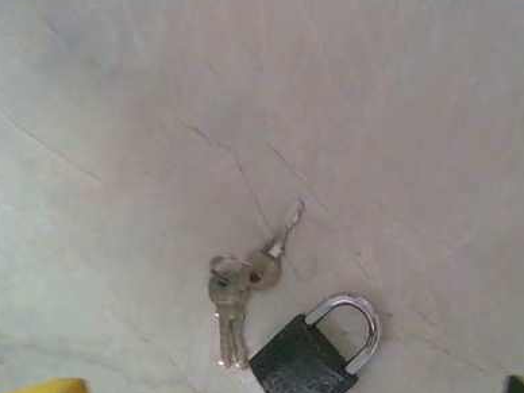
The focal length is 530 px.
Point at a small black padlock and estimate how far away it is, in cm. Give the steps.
Location: (300, 369)
Opposite edges: (292, 320), (351, 386)
Apparent size = √((351 − 292)² + (386 − 320)²) = 89 px
Physical size ≈ 3.1 cm
Depth = focal length × physical size / apparent size = 530 × 3.1 / 89 = 18.5 cm
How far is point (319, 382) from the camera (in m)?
0.188
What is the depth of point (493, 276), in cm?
17.9
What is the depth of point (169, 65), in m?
0.242
